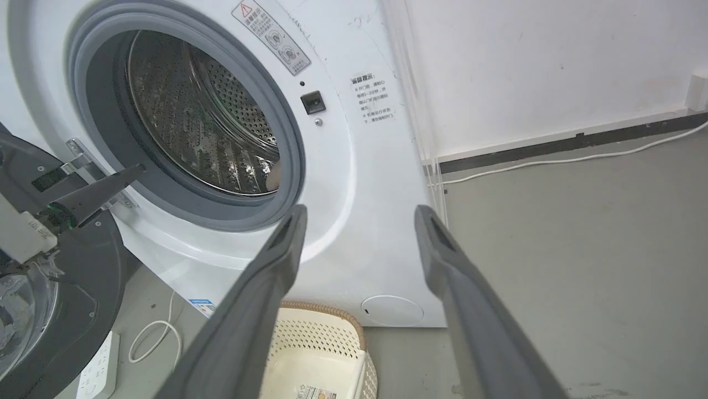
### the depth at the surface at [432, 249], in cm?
8.8 cm

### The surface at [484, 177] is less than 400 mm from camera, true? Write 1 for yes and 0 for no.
0

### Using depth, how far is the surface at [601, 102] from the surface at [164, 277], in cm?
114.7 cm

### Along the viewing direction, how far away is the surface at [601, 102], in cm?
67.5 cm

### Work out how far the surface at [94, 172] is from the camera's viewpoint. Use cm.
43.4 cm

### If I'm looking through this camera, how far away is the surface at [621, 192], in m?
0.611 m

